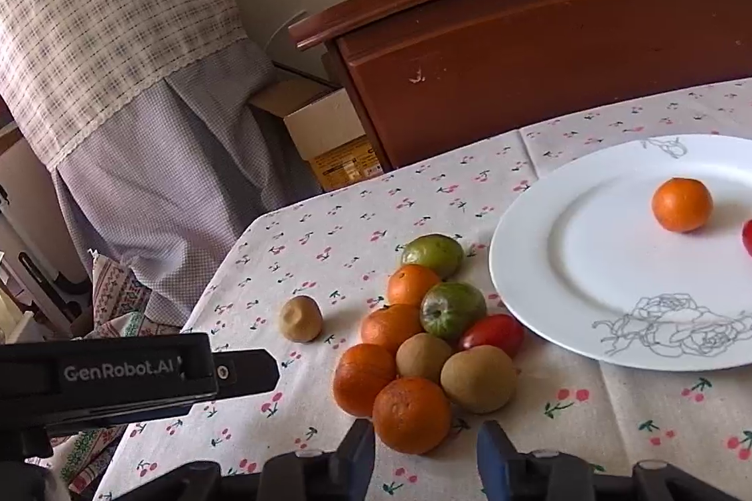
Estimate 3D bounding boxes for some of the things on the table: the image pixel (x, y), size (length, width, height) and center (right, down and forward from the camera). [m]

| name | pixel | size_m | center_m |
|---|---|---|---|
| brown kiwi | [482, 379] | [0.028, 0.018, 0.023] | [0.042, 0.053, 0.187] |

